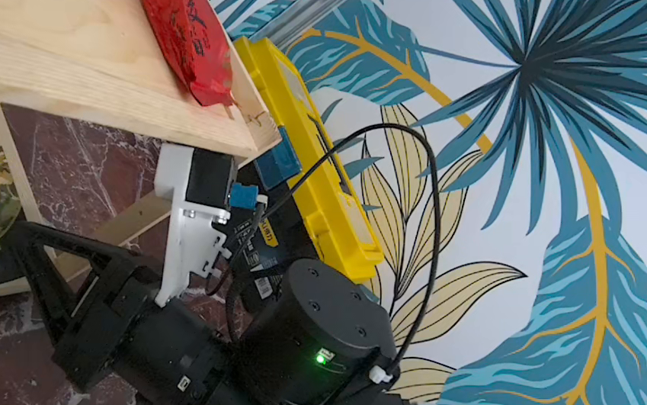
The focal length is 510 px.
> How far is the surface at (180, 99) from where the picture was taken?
265 mm
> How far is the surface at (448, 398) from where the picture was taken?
793 mm
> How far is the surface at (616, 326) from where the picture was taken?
750 mm
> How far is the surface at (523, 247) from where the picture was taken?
787 mm
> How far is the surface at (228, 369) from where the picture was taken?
284 mm
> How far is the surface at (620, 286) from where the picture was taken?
754 mm
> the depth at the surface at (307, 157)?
700 mm
